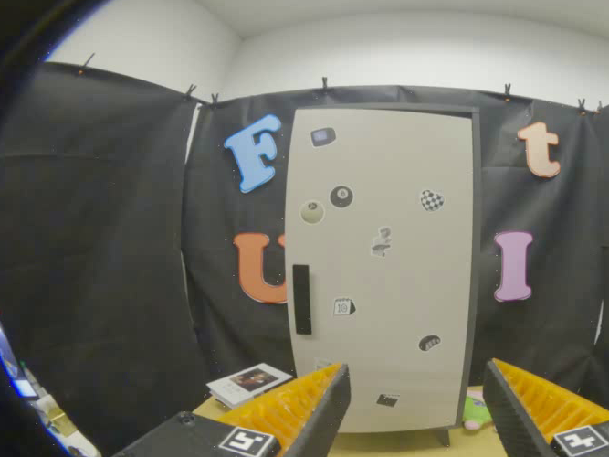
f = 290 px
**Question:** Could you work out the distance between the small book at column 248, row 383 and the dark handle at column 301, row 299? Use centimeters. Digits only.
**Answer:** 54.2

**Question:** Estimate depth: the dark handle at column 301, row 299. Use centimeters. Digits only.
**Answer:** 56.6

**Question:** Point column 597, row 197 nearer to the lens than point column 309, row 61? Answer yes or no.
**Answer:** yes

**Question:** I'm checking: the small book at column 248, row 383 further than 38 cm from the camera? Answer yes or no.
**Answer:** yes

